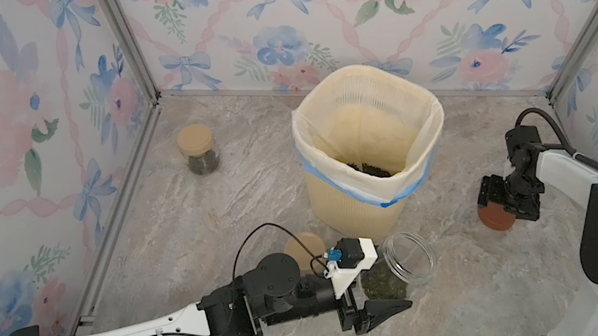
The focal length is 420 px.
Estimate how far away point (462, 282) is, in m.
0.892
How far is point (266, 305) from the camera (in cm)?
54.0
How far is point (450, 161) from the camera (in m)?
1.093
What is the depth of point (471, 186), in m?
1.042
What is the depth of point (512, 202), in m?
0.869
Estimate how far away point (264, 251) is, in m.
0.931
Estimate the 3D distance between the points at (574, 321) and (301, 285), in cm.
39.7
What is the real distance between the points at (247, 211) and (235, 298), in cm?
42.0
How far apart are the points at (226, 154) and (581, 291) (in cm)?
82.2
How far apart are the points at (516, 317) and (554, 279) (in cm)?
12.8
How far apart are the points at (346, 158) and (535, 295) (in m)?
0.501
